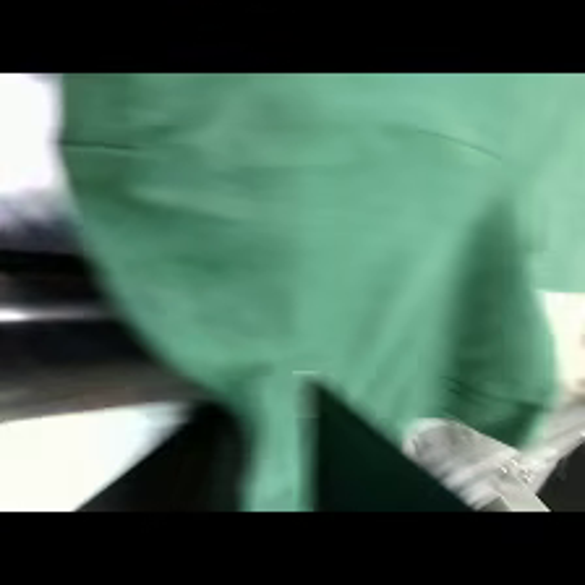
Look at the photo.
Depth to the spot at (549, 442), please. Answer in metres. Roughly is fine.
0.50 metres
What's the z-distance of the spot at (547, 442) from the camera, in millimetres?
500 millimetres
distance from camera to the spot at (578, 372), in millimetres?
480 millimetres
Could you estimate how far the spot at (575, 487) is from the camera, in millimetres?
526 millimetres
